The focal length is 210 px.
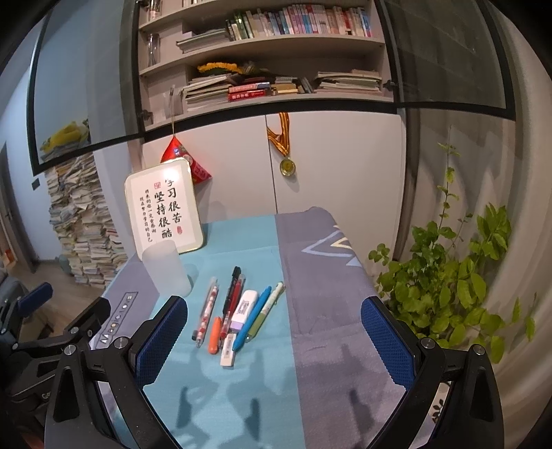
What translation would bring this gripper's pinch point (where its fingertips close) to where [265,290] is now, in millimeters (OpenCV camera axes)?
(-16, 57, 227)

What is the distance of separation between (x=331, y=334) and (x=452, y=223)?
2.053ft

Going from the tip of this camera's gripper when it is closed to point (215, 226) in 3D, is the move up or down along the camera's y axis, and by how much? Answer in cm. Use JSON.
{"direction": "up", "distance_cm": 6.5}

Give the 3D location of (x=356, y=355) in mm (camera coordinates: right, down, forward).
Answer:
(106, 154, 228)

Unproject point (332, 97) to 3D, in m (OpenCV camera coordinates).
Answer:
(0.207, -0.493, 0.626)

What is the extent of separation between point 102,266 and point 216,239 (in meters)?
1.126

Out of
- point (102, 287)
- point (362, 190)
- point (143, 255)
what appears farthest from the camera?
point (102, 287)

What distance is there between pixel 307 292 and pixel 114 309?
0.392 metres

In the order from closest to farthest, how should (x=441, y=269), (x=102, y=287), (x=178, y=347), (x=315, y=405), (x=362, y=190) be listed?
1. (x=315, y=405)
2. (x=178, y=347)
3. (x=441, y=269)
4. (x=362, y=190)
5. (x=102, y=287)

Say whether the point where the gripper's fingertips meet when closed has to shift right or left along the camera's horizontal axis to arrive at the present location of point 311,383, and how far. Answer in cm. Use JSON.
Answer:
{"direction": "right", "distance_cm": 4.3}

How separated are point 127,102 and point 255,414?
0.997 metres

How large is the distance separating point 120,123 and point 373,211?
1070 mm

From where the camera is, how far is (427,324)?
43.3 cm

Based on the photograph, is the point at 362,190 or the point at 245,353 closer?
the point at 245,353

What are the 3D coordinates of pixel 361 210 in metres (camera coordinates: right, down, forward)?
(0.354, -0.104, 0.812)

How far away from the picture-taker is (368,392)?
0.586ft

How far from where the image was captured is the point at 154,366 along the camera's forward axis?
0.065 metres

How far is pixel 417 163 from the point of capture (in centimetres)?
70.1

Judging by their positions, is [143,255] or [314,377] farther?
[143,255]

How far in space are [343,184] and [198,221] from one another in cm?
54.3

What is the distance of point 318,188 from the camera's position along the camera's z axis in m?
0.775

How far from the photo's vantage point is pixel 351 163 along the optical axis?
72.3 centimetres

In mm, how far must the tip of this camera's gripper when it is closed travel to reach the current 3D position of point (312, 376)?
165

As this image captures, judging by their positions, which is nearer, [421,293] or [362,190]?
[421,293]

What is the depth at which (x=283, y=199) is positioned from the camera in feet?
2.631

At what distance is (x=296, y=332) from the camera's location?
280mm

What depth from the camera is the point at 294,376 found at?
218 mm
